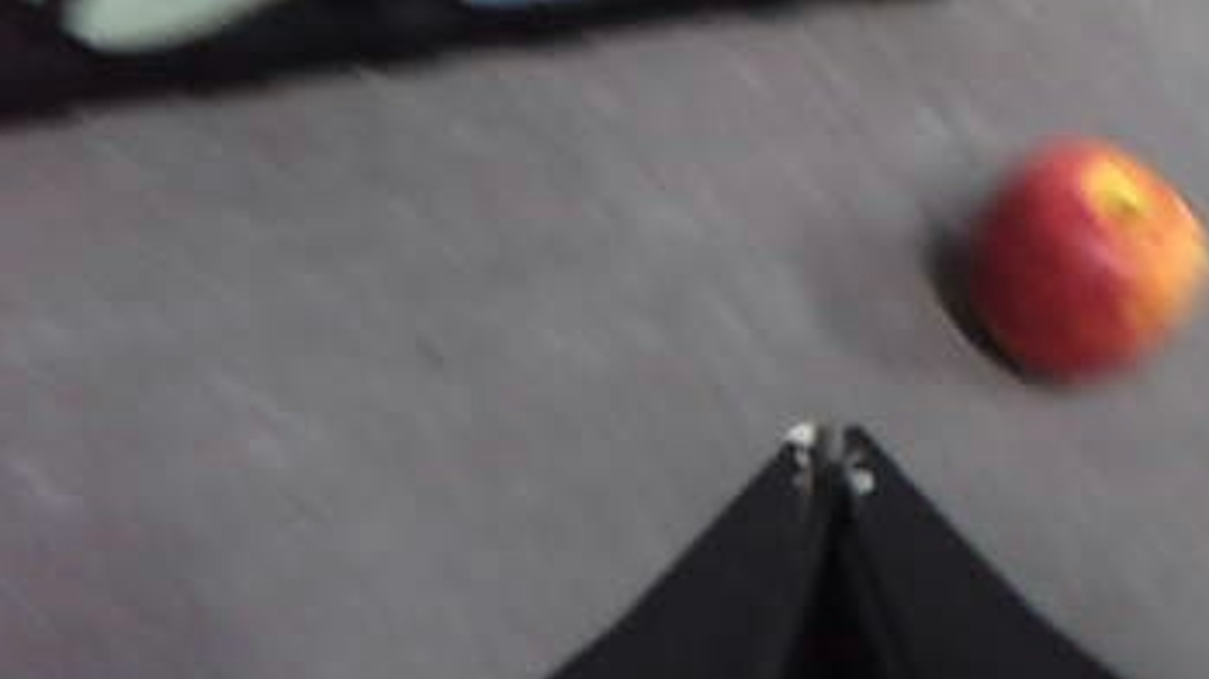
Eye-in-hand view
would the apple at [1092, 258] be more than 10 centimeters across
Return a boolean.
false

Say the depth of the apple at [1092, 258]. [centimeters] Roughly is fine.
approx. 49 centimeters

